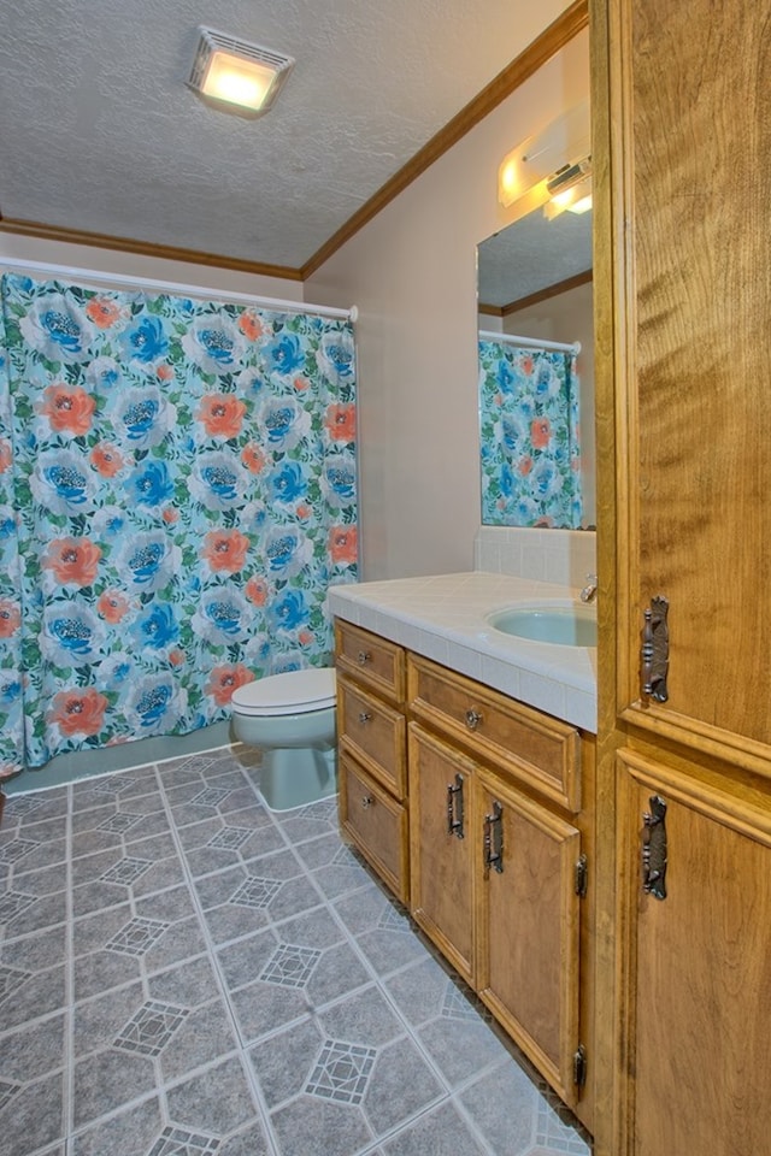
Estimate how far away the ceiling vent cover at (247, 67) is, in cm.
173.4
